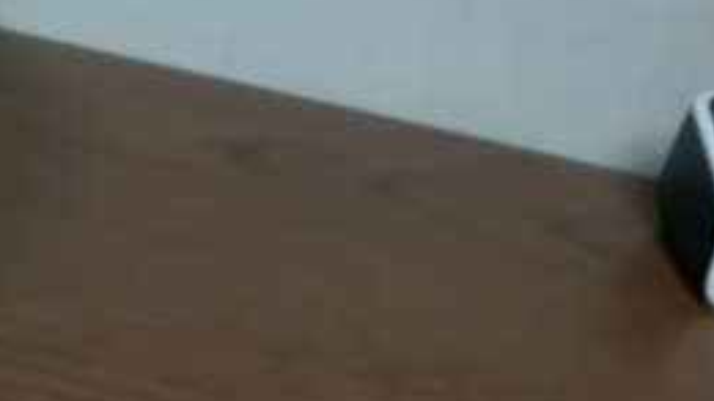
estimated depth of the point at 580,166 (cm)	61.7
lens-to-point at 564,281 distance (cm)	47.8
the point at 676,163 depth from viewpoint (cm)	53.7
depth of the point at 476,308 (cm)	43.8
